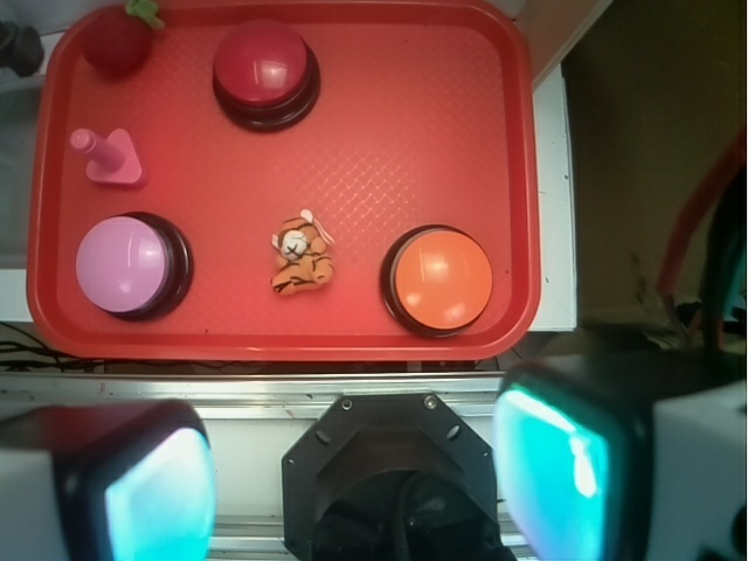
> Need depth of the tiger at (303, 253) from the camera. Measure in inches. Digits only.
11.1
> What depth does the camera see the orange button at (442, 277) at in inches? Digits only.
10.9
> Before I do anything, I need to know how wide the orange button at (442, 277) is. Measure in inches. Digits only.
2.8
